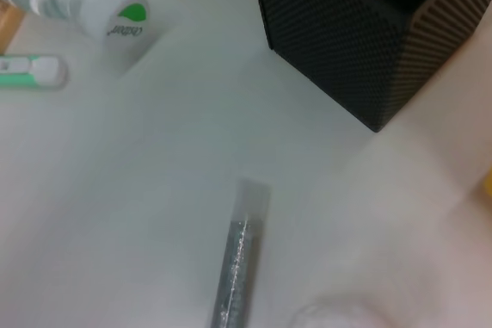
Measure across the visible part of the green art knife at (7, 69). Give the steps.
Real size ≈ 1.6 cm
Opposite edges: (7, 56), (7, 86)
Size in pixels = 86 − 56 = 30 px
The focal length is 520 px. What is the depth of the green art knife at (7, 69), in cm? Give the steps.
Distance from the camera = focal length × real size / size in pixels = 520 × 1.6 / 30 = 27.7 cm
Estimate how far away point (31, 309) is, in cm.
24.5
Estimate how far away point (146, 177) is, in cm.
25.7
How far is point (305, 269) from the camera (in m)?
0.23
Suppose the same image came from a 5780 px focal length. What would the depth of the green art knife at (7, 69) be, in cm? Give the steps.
Distance from the camera = focal length × real size / size in pixels = 5780 × 1.6 / 30 = 308.3 cm
